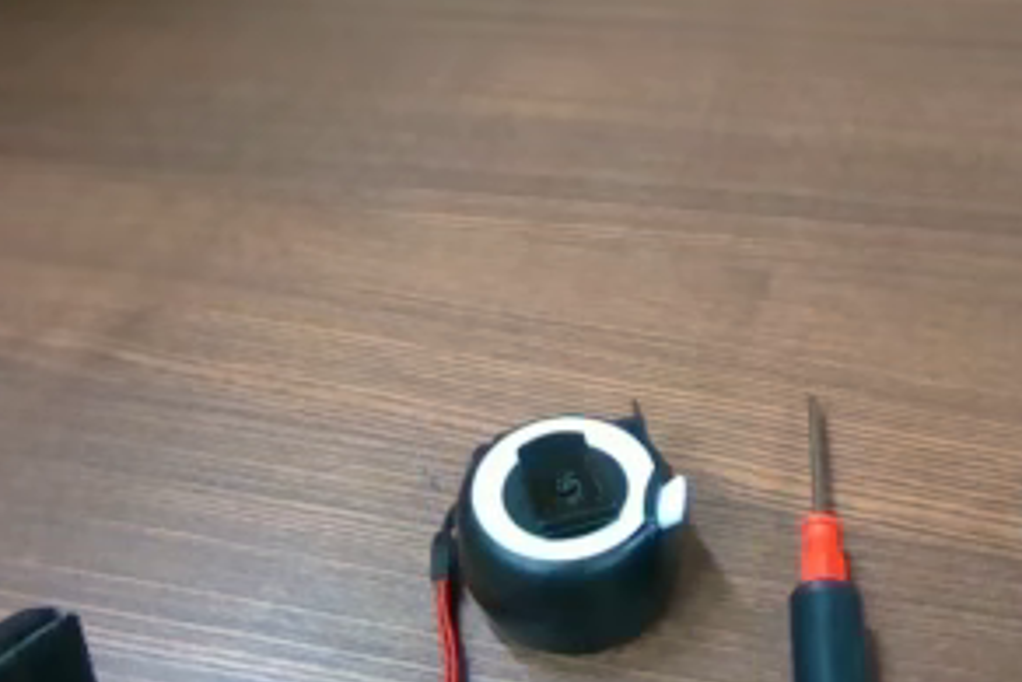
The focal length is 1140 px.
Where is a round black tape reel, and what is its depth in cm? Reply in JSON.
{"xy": [575, 498], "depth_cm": 27.3}
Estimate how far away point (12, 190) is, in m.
0.45
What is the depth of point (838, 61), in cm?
50.5
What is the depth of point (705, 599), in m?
0.28
